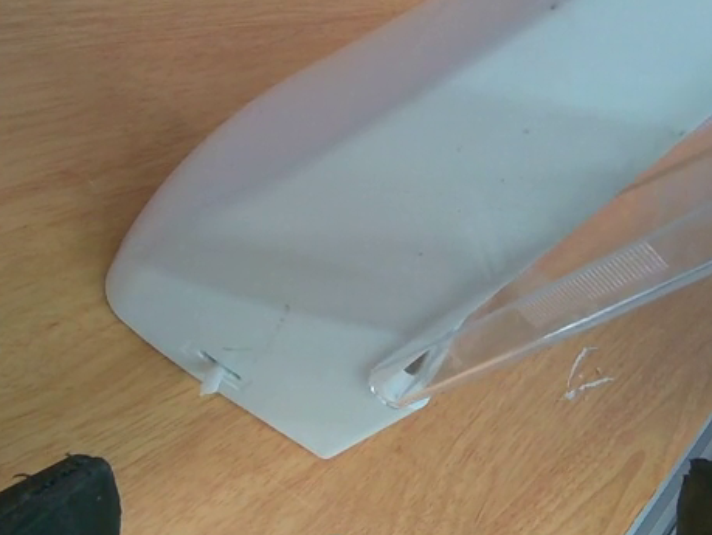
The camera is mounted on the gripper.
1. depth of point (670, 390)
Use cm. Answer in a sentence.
Point (670, 390) has a depth from the camera of 36.1 centimeters.
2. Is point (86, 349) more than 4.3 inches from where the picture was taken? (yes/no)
yes
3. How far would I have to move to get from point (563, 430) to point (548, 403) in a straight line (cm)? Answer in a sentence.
The segment joining point (563, 430) and point (548, 403) has a length of 1.6 centimeters.
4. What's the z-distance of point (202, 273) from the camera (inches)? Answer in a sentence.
Point (202, 273) sits 6.6 inches from the camera.
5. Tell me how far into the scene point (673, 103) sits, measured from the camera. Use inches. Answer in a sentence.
The z-distance from the camera to point (673, 103) is 3.9 inches.
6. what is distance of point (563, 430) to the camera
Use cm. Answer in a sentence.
The distance between the lens and point (563, 430) is 30.2 centimeters.
